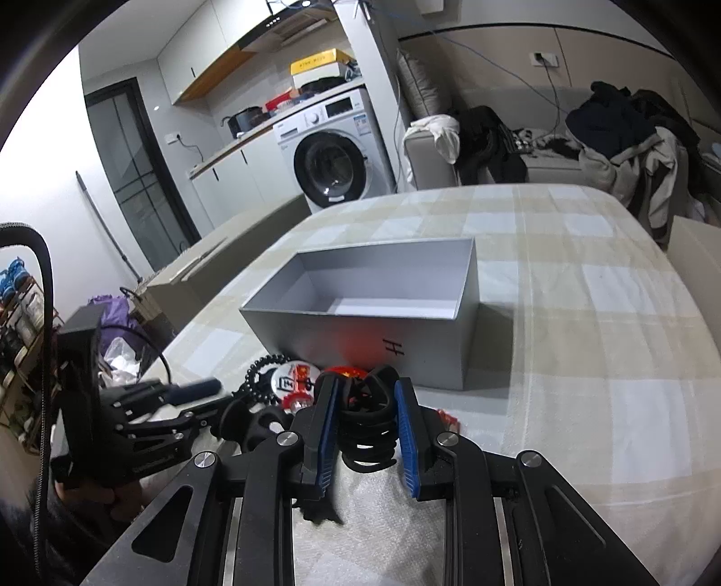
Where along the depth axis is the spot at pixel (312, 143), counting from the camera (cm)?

128.3

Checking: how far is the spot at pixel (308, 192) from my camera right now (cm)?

150.3

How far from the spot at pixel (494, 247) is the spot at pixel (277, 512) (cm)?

33.2

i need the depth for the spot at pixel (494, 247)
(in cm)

30.4

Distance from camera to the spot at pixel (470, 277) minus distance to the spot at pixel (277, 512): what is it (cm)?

13.4

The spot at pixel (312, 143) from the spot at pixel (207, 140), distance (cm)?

155.5

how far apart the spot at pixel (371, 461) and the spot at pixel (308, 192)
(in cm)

163.4

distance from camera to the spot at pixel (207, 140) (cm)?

192.3

